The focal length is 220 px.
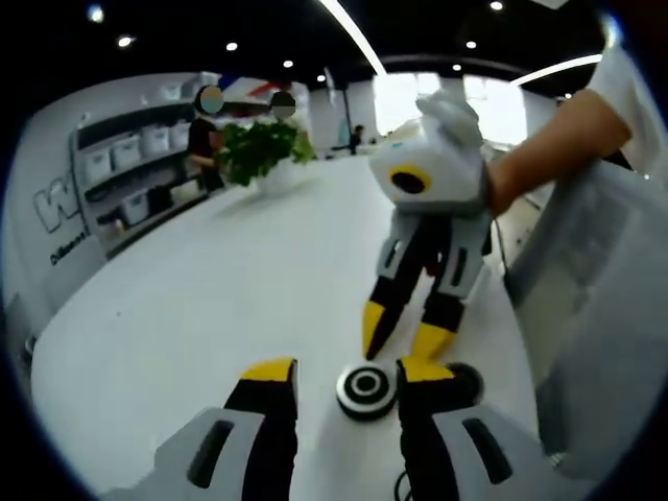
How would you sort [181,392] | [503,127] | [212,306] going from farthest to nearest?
[503,127]
[212,306]
[181,392]

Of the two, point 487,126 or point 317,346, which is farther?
point 487,126

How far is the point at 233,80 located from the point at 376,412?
3.974m

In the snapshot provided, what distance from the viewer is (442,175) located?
11.7 cm

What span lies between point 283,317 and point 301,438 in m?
0.133

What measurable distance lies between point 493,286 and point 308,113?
4.686m

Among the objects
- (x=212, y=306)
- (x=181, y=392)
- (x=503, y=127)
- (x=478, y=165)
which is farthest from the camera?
(x=503, y=127)

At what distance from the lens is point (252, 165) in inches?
25.40

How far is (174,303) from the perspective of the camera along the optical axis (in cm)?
26.8

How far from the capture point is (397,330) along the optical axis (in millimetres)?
193

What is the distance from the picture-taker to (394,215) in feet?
0.629

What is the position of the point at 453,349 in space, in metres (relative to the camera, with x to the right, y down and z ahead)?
(0.098, 0.081, 0.163)

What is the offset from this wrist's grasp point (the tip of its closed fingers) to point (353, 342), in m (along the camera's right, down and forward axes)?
(0.007, 0.020, 0.074)

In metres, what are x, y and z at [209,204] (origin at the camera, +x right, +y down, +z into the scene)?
(-0.638, -0.250, 0.915)

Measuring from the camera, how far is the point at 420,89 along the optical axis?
11.739 feet

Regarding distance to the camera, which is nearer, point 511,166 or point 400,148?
point 400,148

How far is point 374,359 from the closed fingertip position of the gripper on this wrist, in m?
0.066

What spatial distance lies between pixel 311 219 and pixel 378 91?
16.432ft

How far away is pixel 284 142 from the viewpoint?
62.6 centimetres

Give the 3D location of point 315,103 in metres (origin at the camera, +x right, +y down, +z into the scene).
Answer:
(-0.578, -3.427, 4.139)

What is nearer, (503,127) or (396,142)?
(396,142)

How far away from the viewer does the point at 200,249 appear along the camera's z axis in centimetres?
43.2

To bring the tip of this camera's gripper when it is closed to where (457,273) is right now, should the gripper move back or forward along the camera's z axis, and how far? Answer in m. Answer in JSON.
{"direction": "forward", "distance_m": 0.020}

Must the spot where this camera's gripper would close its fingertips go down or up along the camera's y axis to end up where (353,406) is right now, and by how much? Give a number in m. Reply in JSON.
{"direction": "down", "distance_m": 0.039}

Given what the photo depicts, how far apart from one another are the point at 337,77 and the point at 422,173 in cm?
560.5

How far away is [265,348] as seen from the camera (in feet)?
0.634

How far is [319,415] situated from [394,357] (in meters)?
0.078
